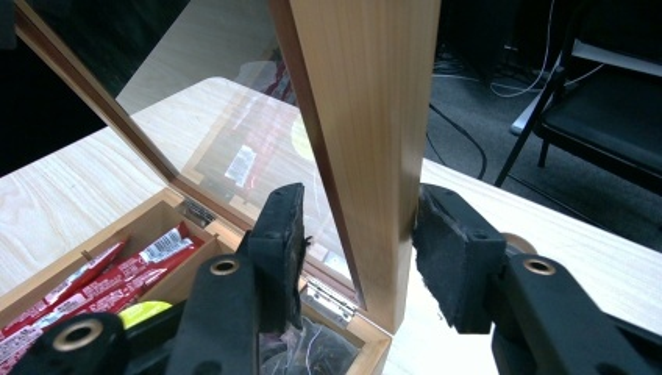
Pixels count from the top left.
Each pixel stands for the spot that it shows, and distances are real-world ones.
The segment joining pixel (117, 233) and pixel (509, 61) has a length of 81.9 inches.
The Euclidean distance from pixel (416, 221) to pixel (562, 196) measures 56.8 inches.
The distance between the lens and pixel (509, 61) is 72.6 inches.
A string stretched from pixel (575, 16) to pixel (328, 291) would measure 35.9 inches.
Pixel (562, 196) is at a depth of 49.6 inches.
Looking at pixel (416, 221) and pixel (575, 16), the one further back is pixel (575, 16).
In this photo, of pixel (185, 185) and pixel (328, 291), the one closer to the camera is pixel (328, 291).
